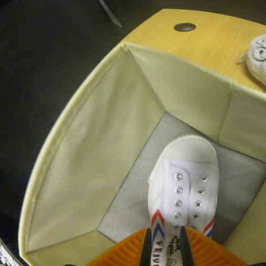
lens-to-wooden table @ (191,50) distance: 32.4 centimeters
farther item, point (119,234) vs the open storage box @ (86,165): point (119,234)
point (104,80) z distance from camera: 14.6 centimeters
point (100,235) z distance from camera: 23.6 centimeters
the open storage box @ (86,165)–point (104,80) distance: 9.7 centimeters
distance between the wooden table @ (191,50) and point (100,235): 45.3 centimeters
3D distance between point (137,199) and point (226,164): 14.6 centimeters
